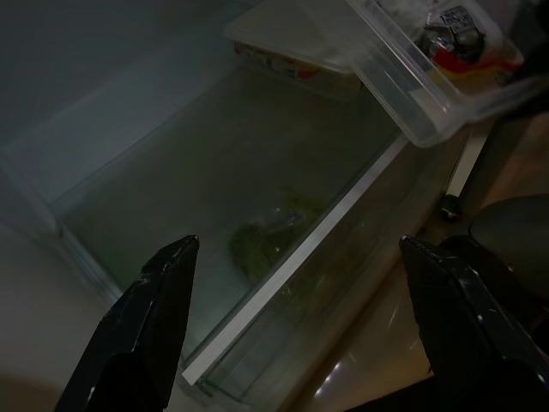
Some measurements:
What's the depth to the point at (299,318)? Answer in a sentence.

The point at (299,318) lies at roughly 48.1 cm from the camera.

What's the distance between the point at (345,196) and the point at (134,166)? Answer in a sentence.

The vector from the point at (345,196) to the point at (134,166) has a length of 28.1 cm.

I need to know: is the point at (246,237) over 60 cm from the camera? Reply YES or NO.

NO

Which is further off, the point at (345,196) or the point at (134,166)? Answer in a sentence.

Of the pair the point at (345,196) and the point at (134,166), the one farther out is the point at (134,166).

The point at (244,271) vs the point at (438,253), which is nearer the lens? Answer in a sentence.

Comparing the point at (244,271) with the point at (438,253), the nearer to the camera is the point at (438,253).

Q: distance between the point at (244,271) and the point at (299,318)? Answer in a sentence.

A string stretched from the point at (244,271) to the point at (299,318) would measure 14.7 cm.

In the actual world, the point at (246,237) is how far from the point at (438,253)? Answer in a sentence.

The actual distance between the point at (246,237) and the point at (438,253) is close to 31.5 cm.

